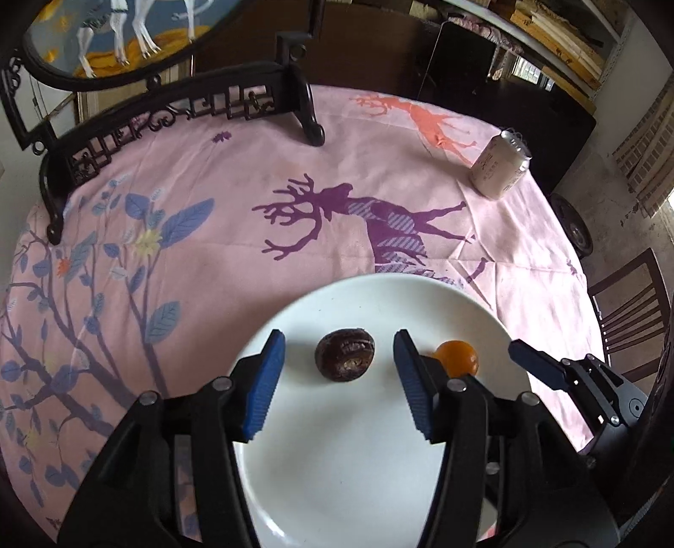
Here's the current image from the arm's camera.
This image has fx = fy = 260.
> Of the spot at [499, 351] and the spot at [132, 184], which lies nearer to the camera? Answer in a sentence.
The spot at [499, 351] is in front.
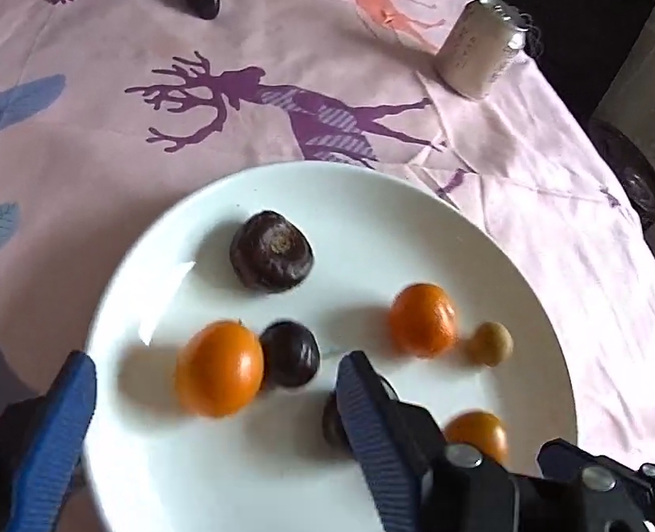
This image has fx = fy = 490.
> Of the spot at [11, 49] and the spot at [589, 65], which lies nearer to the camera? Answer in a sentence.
The spot at [11, 49] is in front.
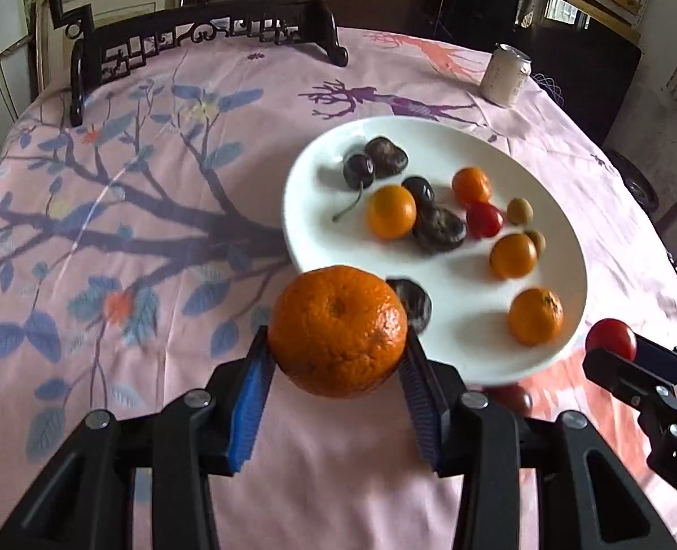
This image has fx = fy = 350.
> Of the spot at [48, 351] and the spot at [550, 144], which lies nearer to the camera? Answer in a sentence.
The spot at [48, 351] is in front.
